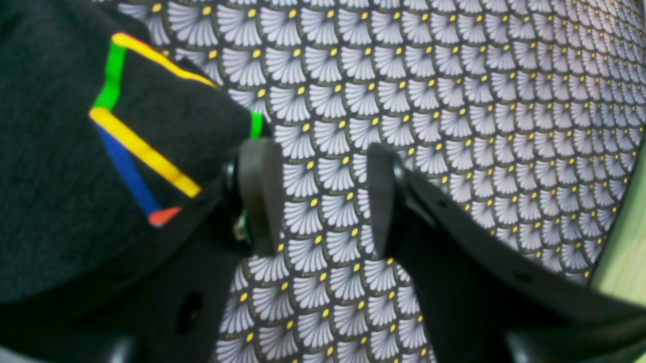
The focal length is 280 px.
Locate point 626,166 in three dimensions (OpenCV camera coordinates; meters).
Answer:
(0.340, -0.018, 0.306)

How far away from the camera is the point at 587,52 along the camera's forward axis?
0.287 metres

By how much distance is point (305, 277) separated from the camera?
0.195 metres

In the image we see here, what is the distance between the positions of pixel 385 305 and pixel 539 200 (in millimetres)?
184

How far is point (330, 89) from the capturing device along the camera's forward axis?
20.2cm

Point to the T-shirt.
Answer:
(56,191)

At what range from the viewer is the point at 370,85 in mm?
211

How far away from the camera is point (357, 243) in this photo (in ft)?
0.679

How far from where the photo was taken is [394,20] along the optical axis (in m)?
0.217

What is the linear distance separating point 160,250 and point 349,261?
0.158 m

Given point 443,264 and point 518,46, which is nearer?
point 443,264

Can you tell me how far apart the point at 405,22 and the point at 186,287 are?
23.7 cm

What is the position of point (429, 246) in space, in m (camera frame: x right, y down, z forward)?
(0.029, 0.018, 0.077)

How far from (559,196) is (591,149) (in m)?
0.070

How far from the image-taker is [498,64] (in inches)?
9.77

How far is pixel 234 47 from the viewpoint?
18.2 cm

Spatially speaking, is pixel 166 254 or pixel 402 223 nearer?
pixel 166 254

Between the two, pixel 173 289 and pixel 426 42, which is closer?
pixel 173 289
